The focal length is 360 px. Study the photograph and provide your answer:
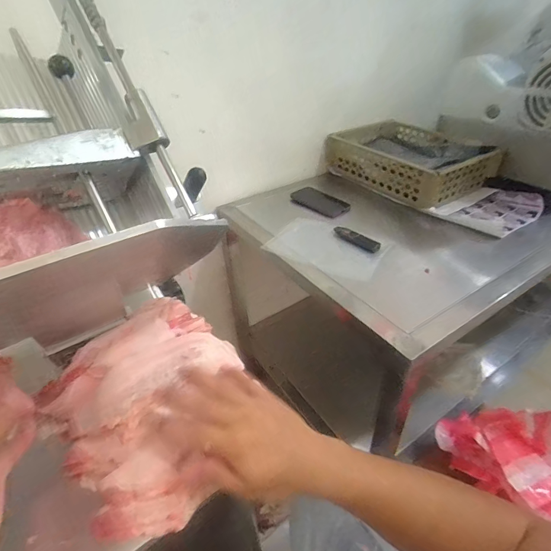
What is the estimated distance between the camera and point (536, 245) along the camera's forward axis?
1073 millimetres

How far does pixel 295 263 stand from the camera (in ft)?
2.44

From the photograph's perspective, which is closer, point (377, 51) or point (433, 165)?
point (433, 165)

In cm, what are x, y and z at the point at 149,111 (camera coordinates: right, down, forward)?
(-15.4, -20.0, 43.4)

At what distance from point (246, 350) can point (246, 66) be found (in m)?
0.89

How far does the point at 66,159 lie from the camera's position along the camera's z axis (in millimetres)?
372

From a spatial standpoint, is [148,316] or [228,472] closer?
[228,472]

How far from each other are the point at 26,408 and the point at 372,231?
119.6 cm

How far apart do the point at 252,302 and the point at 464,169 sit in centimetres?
73.2

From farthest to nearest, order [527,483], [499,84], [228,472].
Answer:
[499,84], [527,483], [228,472]

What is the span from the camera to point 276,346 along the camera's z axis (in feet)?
4.03

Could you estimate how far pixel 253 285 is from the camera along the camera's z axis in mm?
1156

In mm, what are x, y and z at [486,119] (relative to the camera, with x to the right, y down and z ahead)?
(647, -476, 1091)

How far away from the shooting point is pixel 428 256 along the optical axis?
1445mm

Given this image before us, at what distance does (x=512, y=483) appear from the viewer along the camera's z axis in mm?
745

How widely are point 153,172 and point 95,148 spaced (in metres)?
0.07

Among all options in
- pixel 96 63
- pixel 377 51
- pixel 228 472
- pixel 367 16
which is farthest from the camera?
pixel 377 51

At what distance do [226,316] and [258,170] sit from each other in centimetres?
50.7

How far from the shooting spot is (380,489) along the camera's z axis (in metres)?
0.35

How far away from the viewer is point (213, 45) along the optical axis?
2.734ft

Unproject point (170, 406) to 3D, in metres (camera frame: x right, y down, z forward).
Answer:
(-0.108, 0.135, 0.367)

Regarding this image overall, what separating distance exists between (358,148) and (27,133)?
2.713ft

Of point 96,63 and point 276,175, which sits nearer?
point 96,63
